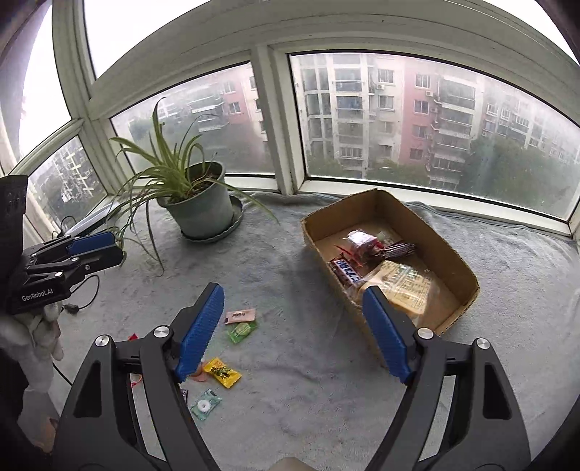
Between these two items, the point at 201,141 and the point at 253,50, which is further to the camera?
the point at 201,141

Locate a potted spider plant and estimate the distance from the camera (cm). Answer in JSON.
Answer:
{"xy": [201, 213], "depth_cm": 38.7}

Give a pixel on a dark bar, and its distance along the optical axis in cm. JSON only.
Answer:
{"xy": [346, 270], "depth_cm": 31.5}

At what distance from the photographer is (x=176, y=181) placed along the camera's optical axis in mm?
368

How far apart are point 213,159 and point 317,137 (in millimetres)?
289

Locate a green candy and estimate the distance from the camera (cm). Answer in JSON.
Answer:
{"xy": [241, 330], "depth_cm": 29.3}

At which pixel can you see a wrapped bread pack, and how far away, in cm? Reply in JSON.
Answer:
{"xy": [406, 286], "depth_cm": 22.3}

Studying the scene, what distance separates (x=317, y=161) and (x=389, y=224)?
206 mm

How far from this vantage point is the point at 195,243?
1.451 ft

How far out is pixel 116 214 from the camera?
587 mm

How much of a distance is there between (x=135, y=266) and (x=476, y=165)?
77.8 centimetres

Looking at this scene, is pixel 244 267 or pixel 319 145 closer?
pixel 244 267

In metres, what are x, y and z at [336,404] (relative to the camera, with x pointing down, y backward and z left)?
(0.212, -0.205, -0.055)

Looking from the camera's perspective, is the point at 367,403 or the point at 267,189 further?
the point at 267,189

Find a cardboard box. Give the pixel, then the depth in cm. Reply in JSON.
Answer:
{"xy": [453, 253], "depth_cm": 25.9}

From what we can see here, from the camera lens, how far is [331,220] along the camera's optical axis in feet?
1.247

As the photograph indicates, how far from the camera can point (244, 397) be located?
0.732 feet

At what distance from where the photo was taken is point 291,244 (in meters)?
0.401

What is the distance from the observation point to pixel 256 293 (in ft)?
1.112

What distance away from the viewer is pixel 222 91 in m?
0.406

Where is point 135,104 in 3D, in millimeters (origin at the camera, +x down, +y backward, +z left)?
(-379, -479, 474)

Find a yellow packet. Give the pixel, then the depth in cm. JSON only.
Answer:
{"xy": [222, 372], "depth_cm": 24.4}

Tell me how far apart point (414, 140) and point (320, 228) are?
255mm
